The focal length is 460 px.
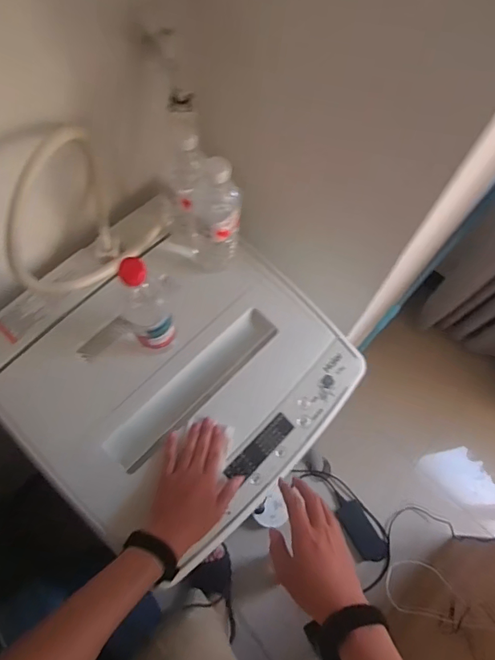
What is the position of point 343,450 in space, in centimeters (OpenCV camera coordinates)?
(34.2, 43.2, 163.5)

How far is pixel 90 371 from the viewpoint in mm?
716

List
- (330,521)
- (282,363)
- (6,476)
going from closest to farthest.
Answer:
(330,521) < (282,363) < (6,476)

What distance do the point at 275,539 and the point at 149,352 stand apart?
1.107 feet

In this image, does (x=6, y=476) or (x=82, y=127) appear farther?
(x=6, y=476)

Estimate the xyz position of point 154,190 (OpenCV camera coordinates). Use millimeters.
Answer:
(-175, -262, 857)

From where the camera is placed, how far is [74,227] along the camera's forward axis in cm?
77.2

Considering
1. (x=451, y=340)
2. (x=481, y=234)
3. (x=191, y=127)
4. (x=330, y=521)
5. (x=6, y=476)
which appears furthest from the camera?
(x=451, y=340)

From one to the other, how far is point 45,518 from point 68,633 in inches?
28.35

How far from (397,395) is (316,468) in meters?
0.414

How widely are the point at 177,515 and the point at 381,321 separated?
93.6 centimetres

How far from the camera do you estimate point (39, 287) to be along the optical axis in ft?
2.337

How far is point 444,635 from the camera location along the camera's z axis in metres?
1.030

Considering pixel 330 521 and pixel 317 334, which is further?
pixel 317 334

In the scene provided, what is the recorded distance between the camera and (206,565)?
1.331 metres

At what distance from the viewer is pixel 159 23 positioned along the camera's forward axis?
616 mm

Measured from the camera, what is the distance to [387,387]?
1.685 meters

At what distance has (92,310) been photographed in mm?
747

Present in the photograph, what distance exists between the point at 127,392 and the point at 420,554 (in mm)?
1257

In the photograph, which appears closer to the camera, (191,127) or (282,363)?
(191,127)

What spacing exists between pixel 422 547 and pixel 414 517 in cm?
9.3

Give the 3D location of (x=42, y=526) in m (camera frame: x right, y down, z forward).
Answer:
(-0.484, 0.465, 1.077)

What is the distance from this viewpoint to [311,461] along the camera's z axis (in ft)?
5.103
